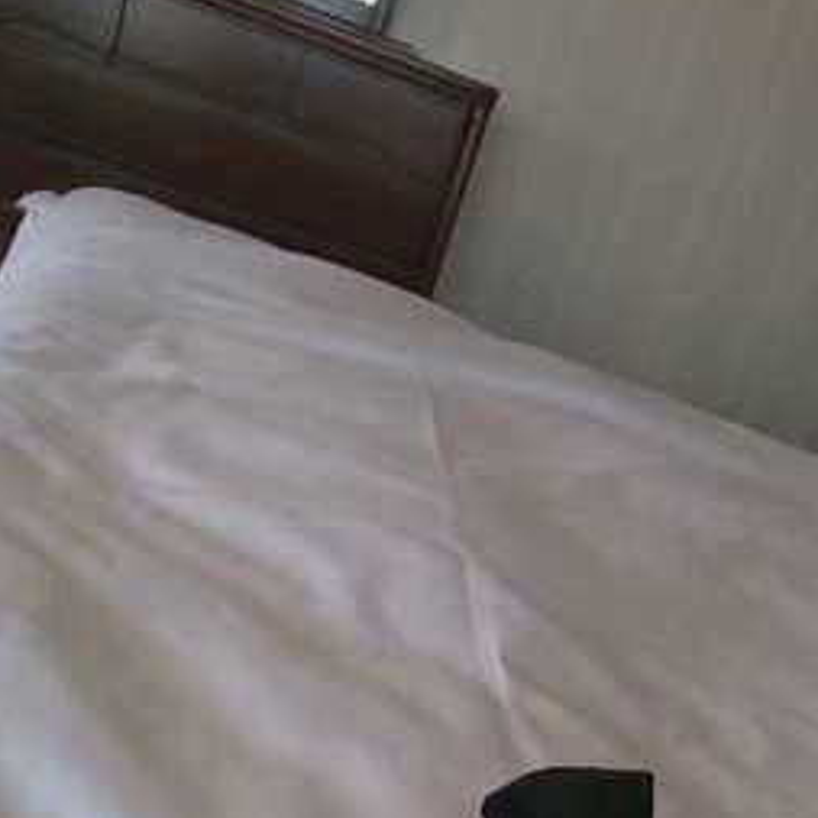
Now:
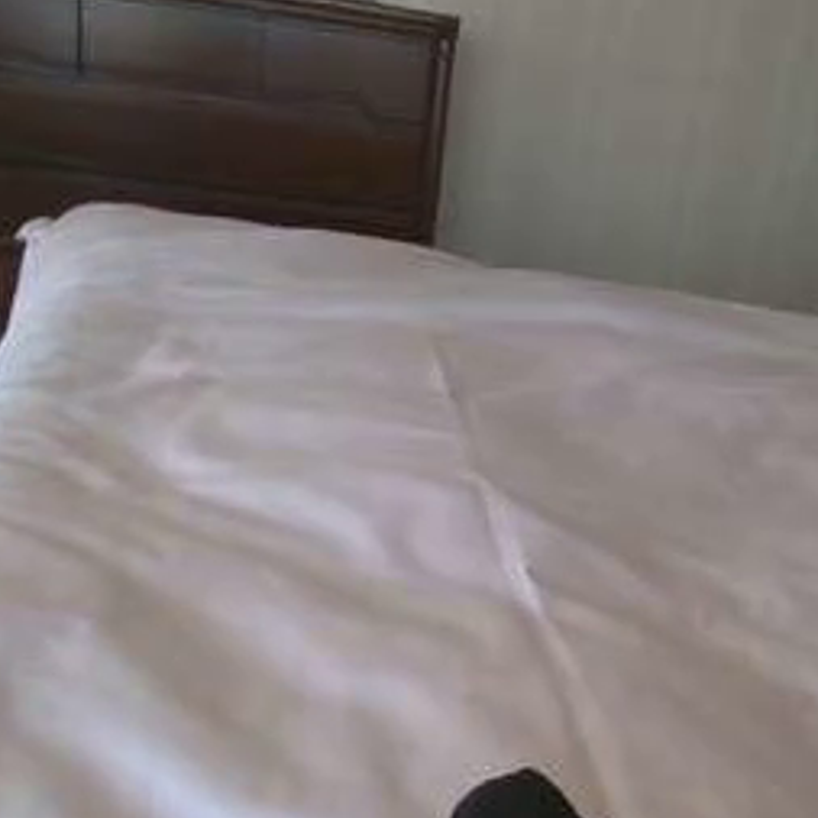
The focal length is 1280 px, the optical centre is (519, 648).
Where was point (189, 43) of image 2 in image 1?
[228, 56]
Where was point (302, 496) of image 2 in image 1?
[273, 529]
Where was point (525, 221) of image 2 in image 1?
[522, 299]
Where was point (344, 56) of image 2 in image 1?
[379, 102]
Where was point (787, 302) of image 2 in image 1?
[760, 429]
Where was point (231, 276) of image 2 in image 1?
[233, 289]
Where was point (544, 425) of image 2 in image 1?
[532, 504]
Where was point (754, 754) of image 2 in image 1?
out of view
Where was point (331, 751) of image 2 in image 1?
out of view
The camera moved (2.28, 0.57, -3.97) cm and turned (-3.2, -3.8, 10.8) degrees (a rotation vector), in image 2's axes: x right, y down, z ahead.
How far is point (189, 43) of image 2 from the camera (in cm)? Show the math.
Match in image 1: (228, 56)
Lens distortion: small
With the camera's turn undone = (228, 56) rotated by (3.2, 3.8, -10.8) degrees = (196, 36)
Disparity in x = 196 - 189 = 7 px, too small to triangulate
Depth ≈ 257.8 cm
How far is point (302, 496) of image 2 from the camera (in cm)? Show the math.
Match in image 1: (273, 529)
Lens distortion: small
With the camera's turn undone = (273, 529) rotated by (3.2, 3.8, -10.8) degrees = (334, 499)
Disparity in x = 334 - 302 = 32 px
Pixels from centre = 334 - 519 = -185 px
Depth = (focal length · move right - pixels from centre · move ahead) / disparity = (1280 · 2.28 - (-185) · (-3.97)) / 32 = (2918.4 - 734.45) / 32 = 2183.95 / 32 = 68.2 cm
